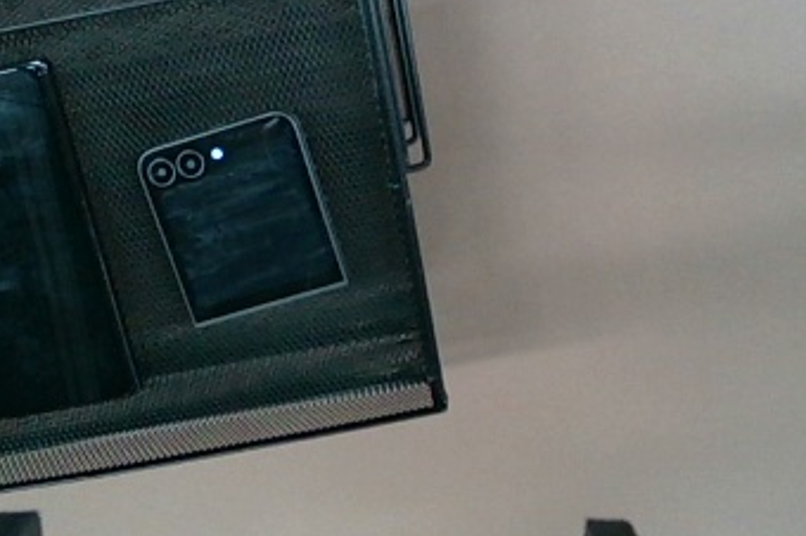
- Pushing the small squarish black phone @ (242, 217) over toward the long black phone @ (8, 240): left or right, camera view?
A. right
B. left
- B
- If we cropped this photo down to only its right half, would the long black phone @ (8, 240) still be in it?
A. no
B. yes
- A
